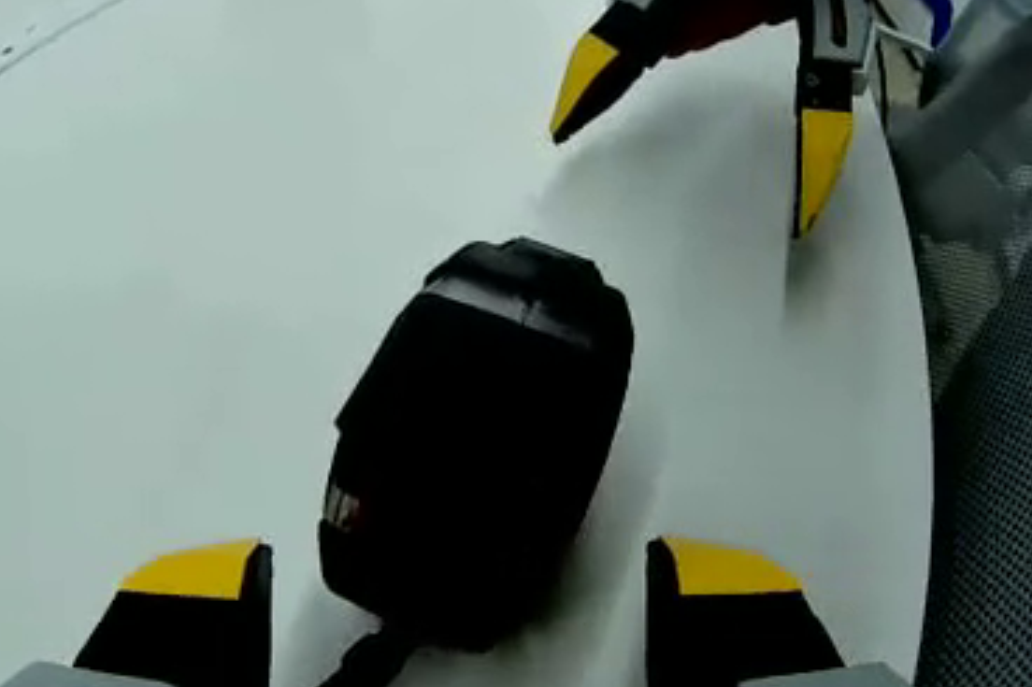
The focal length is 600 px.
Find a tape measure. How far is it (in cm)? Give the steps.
Pixel: (475, 430)
Endpoints: (354, 390), (596, 487)
Span in pixels = sqrt((596 - 354)**2 + (487 - 390)**2) = 261 px
Actual span ~ 4.3 cm
Depth = focal length * actual span / span in pixels = 600 * 4.3 / 261 = 9.9 cm
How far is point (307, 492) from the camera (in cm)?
16.3
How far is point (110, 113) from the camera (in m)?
0.278
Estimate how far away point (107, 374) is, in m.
0.177
